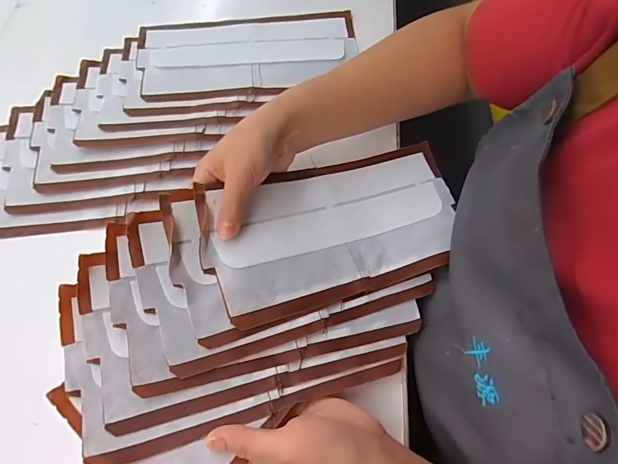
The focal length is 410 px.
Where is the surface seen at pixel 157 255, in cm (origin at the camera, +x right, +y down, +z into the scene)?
(-11.3, 1.8, 30.4)

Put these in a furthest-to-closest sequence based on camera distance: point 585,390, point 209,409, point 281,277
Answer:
1. point 281,277
2. point 209,409
3. point 585,390

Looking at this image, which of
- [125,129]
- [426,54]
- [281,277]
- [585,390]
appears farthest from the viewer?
[125,129]

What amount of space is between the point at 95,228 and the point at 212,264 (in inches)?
5.34

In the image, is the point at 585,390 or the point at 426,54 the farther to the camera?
the point at 426,54

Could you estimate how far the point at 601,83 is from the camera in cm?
21.6

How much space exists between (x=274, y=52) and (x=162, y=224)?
0.26 meters

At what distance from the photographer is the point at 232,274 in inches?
12.38

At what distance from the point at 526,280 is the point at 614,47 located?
5.10 inches

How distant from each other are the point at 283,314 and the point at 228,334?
0.04 meters

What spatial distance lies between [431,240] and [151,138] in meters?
0.29

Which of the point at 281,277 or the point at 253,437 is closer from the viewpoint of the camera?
the point at 253,437

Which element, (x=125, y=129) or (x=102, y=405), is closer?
(x=102, y=405)

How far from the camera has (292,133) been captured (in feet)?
1.14

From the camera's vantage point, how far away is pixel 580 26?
0.738 feet

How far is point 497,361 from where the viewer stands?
0.23 meters

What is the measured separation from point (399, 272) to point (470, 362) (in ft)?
0.40

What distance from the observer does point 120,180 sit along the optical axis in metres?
0.39

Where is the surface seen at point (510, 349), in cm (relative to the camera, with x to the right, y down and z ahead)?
(10.9, 6.3, 21.9)

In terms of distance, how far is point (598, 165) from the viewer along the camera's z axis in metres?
0.20

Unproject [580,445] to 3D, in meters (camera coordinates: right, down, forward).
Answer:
(0.118, 0.092, 0.176)

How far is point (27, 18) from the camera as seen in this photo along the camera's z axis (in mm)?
489

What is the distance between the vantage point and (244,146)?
0.32 m
